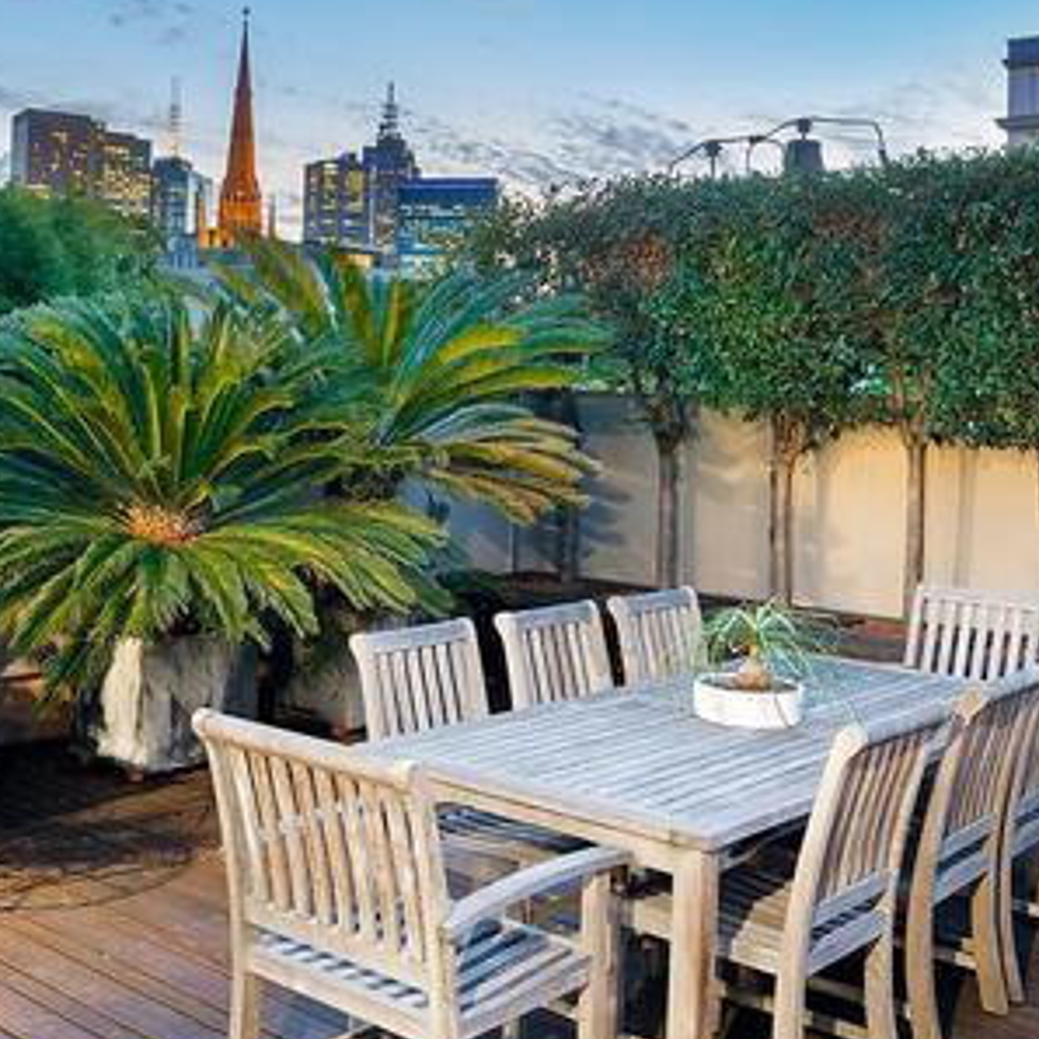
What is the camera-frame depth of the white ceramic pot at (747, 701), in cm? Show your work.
Edge pixels: (691, 697), (804, 710)
Physical size parallel to the image plane ≈ 31.0 cm
Size in the image = √((804 − 691)² + (710 − 697)²) = 114 px
Focal length ≈ 1370 px
Depth = focal length × physical size / size in the image = 1370 × 31.0 / 114 = 372.5 cm
